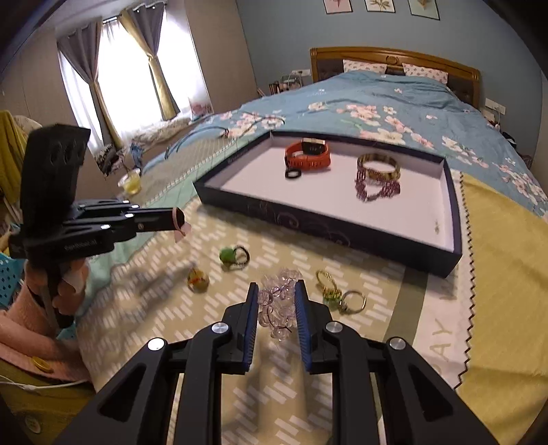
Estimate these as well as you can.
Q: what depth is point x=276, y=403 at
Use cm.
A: 10.3
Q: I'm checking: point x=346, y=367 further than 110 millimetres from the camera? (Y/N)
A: N
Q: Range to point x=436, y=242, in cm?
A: 15.9
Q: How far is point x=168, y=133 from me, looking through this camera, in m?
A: 1.812
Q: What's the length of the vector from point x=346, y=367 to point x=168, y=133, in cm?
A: 238.4
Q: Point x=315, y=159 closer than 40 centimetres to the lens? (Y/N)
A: Y
